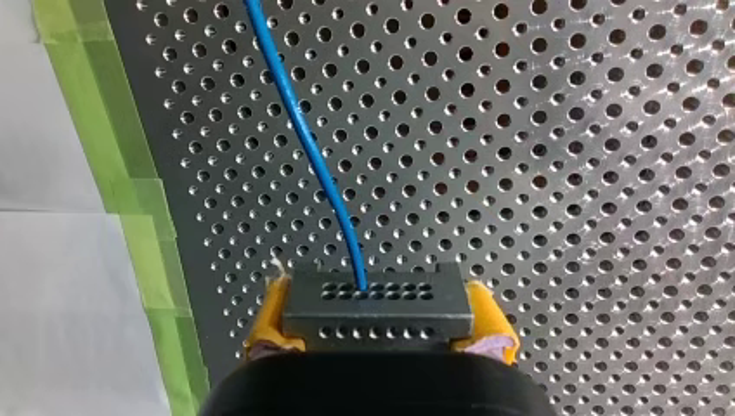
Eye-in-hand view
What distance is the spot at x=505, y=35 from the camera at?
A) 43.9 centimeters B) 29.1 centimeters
B) 29.1 centimeters
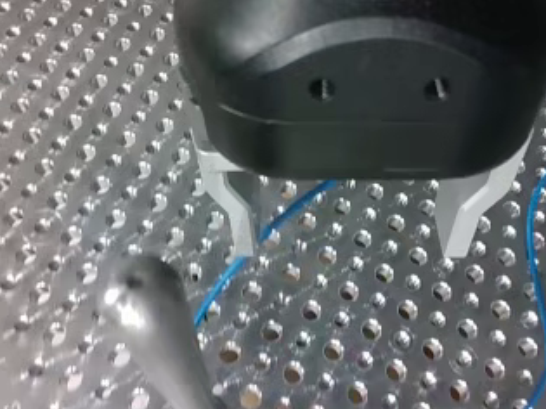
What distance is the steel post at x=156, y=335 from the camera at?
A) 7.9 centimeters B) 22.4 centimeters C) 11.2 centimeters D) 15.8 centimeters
A) 7.9 centimeters
